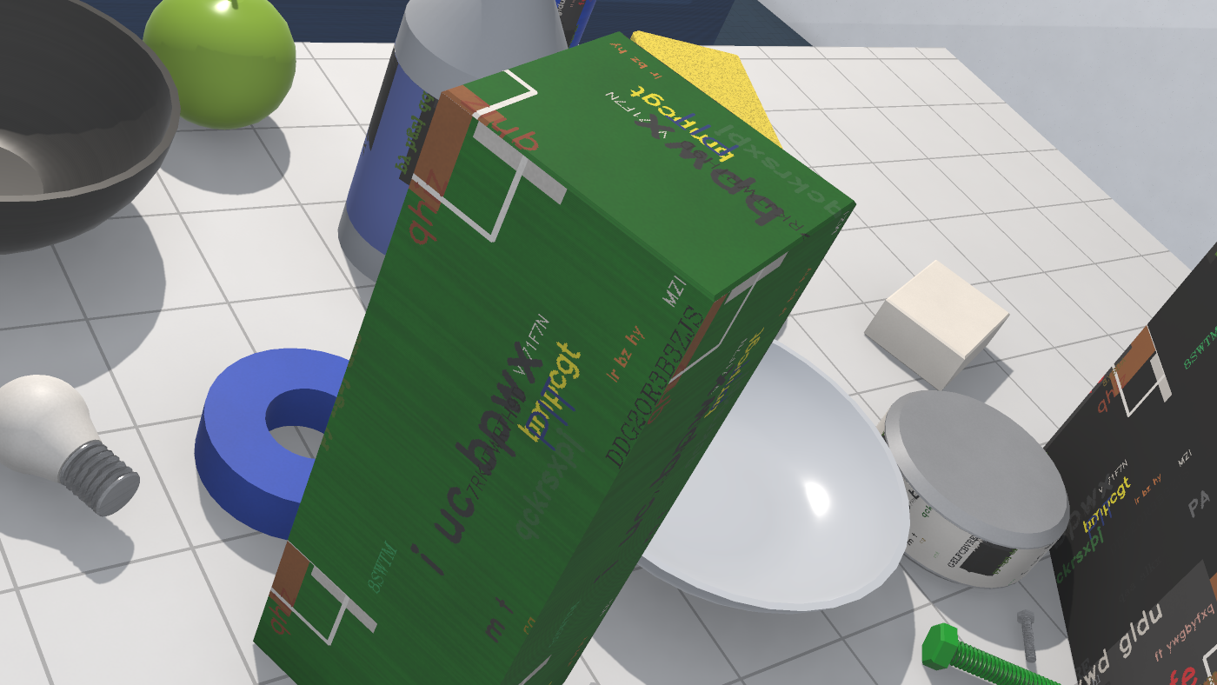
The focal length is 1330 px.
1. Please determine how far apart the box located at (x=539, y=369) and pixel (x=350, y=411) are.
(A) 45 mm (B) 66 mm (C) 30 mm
(B) 66 mm
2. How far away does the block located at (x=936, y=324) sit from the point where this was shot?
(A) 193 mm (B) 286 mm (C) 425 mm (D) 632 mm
(D) 632 mm
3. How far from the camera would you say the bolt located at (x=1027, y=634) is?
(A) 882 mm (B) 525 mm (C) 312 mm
(B) 525 mm
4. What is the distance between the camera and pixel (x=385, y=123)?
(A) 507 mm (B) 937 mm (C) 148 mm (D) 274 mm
(A) 507 mm
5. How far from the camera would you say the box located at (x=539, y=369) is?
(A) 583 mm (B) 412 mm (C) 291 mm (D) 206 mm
(C) 291 mm
